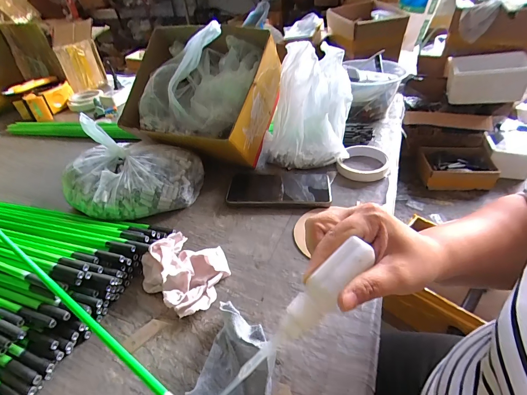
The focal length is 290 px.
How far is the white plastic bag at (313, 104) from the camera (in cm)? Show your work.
Endpoints: (309, 41), (297, 168)
Real span: about 23.1 cm
Span in the image = sqrt((309 - 297)^2 + (168 - 41)^2) = 128 px
Depth = focal length * real span / span in the image = 290 * 23.1 / 128 = 52.3 cm
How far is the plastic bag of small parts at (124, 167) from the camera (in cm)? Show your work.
Endpoints: (73, 160), (193, 203)
Real span: about 20.4 cm
Span in the image = sqrt((193 - 73)^2 + (203 - 160)^2) = 127 px
Depth = focal length * real span / span in the image = 290 * 20.4 / 127 = 46.6 cm
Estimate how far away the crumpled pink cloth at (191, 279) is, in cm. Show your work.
Endpoints: (149, 246), (216, 297)
Real span: about 10.2 cm
Span in the image = sqrt((216 - 149)^2 + (297 - 246)^2) = 84 px
Depth = focal length * real span / span in the image = 290 * 10.2 / 84 = 35.2 cm
